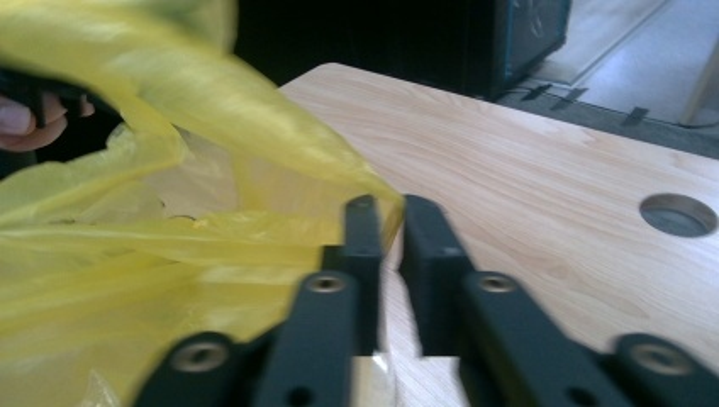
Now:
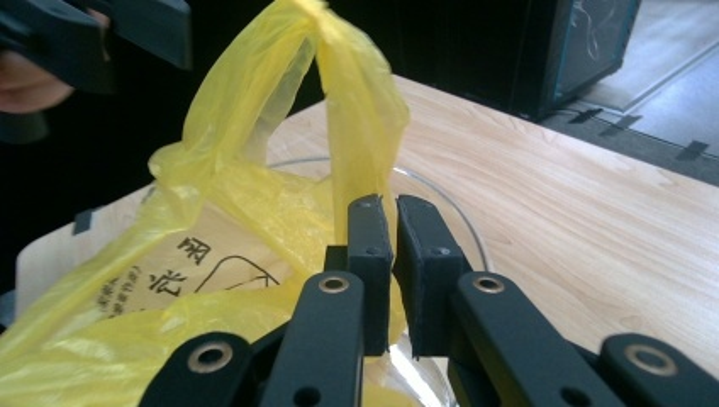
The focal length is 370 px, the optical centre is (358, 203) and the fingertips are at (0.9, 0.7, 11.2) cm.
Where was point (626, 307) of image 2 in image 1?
[553, 259]
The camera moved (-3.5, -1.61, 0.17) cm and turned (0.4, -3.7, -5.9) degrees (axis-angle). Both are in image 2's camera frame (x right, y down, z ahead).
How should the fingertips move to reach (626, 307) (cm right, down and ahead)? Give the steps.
Same point in image 1: (553, 259)
Lens distortion: small
Without the rotation = (553, 259) rotated by (-0.4, 3.7, 5.9) degrees = (578, 286)
Disparity in x = 578 - 626 = -48 px
Pixels from centre = 578 - 358 = 220 px
Depth = (focal length * move right - pixels from centre * move ahead) / disparity = (370 * (-3.5) - 220 * 0.17) / (-48) = (-1295 - 37.4) / (-48) = -1332.4 / (-48) = 27.8 cm
Right of the camera: about 20.3 cm
Down from the camera: about 8.0 cm
Offset = (right, down, depth) - fingertips = (20.3, 8.0, 27.8) - (0.9, 0.7, 11.2) = (19.4, 7.3, 16.6) cm
Is that point where the fingertips would close? no
